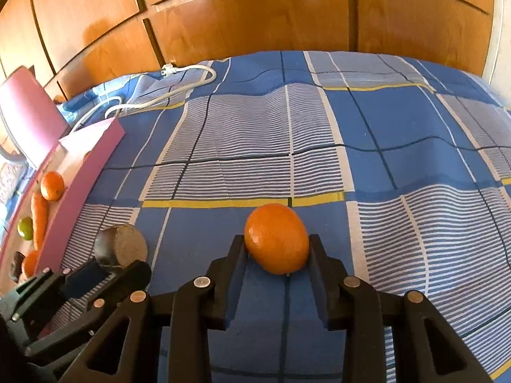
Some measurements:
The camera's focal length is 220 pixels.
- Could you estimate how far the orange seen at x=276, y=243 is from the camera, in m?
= 0.099
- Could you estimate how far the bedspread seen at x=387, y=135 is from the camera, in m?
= 0.174
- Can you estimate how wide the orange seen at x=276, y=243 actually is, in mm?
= 33
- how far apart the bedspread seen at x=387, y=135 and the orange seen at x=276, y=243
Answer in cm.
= 14.4
